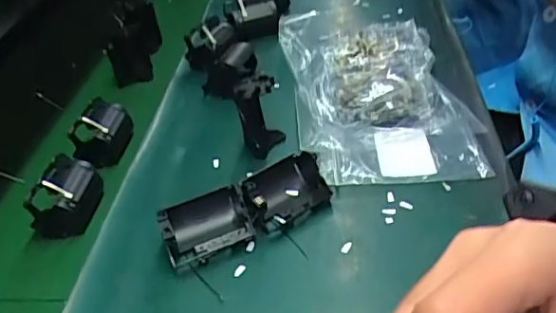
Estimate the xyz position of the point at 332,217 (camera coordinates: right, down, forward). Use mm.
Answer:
(47, 53, 474)

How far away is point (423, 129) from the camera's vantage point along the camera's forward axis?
54.5cm

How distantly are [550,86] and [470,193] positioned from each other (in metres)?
0.244

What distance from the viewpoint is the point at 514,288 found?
0.176 metres

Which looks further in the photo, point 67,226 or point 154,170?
point 154,170

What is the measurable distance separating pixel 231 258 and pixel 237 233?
0.022m

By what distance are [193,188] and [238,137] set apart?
8.5cm

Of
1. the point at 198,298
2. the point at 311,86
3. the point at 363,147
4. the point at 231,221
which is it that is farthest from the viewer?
the point at 311,86

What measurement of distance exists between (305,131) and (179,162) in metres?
0.133

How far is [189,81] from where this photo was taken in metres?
0.666

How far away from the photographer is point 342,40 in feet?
2.371

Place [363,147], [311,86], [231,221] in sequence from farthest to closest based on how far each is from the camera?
[311,86] > [363,147] > [231,221]

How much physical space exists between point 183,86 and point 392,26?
298 millimetres

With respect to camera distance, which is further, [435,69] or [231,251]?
[435,69]

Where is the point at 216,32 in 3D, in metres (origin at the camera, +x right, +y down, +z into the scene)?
(-0.078, -0.157, 0.702)

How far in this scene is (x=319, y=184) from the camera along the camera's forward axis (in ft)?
1.587

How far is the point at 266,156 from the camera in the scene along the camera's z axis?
1.820 feet

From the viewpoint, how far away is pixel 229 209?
0.476 meters

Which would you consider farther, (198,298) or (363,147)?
(363,147)

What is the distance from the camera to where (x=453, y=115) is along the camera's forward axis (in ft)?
1.832

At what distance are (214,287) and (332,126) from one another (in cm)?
20.7

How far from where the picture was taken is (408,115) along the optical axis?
22.16 inches

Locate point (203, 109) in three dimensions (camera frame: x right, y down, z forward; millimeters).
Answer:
(-87, -55, 644)
